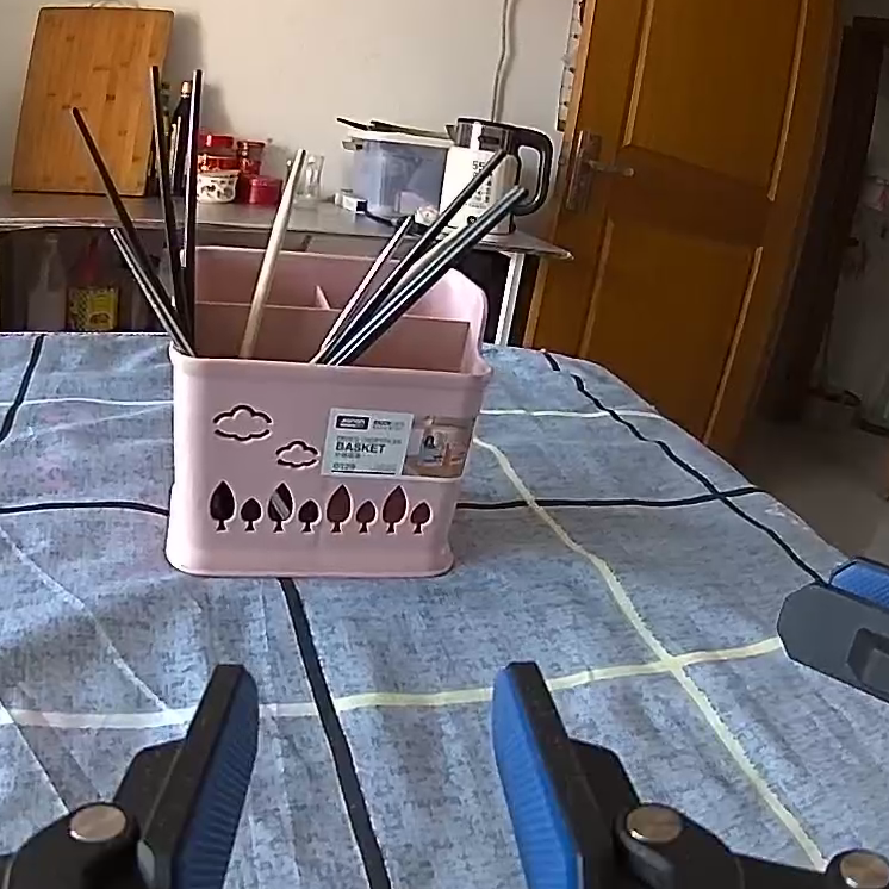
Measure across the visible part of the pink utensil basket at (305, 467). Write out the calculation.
True size ≈ 16.9 cm
Edge pixels: (317, 575), (338, 256)
Apparent size = √((338 − 317)² + (575 − 256)²) = 320 px
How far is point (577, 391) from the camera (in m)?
0.66
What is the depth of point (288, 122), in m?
1.53
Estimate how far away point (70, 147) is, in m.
1.36
